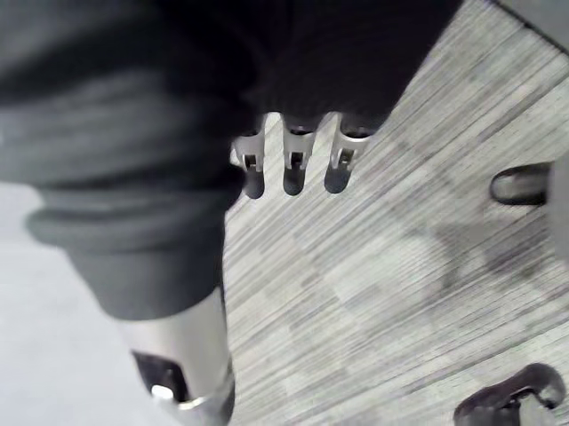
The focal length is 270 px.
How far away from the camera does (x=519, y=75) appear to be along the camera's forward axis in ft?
1.495

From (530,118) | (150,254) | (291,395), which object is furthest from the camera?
(291,395)

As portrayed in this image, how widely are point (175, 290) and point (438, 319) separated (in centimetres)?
58.7

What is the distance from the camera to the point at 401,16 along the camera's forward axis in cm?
6.3

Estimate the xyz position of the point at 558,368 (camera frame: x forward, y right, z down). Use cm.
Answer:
(42.1, 46.2, 23.8)

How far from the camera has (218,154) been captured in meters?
0.060

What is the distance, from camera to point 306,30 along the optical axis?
6.1cm

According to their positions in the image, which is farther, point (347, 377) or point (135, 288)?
point (347, 377)

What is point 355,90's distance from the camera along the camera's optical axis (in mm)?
81

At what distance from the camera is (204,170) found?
0.059 metres

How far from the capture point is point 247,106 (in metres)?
0.064

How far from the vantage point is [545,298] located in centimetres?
43.4

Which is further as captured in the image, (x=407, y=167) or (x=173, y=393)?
(x=407, y=167)

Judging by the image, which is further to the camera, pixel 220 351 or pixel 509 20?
pixel 509 20

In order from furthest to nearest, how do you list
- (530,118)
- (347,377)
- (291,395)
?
1. (291,395)
2. (347,377)
3. (530,118)

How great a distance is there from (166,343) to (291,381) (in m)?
0.726

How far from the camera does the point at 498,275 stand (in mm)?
470

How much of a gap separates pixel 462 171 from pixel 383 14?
21.54 inches

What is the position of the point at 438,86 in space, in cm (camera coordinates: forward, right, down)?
(52.1, 31.7, -27.2)

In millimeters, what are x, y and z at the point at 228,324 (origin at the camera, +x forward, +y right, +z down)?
(806, -148, 304)

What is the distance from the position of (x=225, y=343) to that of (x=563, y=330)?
1.968 ft

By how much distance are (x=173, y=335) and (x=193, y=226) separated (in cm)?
3.3

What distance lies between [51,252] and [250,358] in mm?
669
